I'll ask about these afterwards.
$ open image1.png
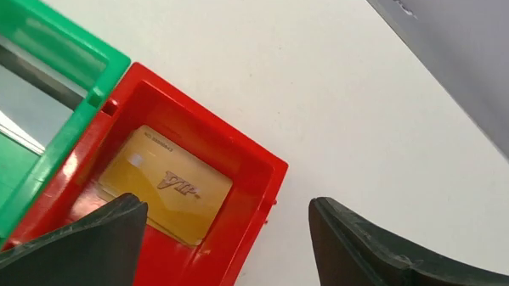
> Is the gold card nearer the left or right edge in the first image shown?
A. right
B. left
B.
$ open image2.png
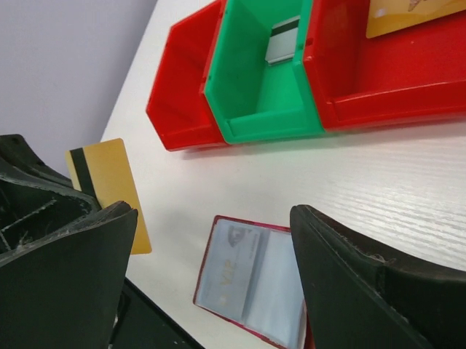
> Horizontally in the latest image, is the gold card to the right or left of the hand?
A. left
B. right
B.
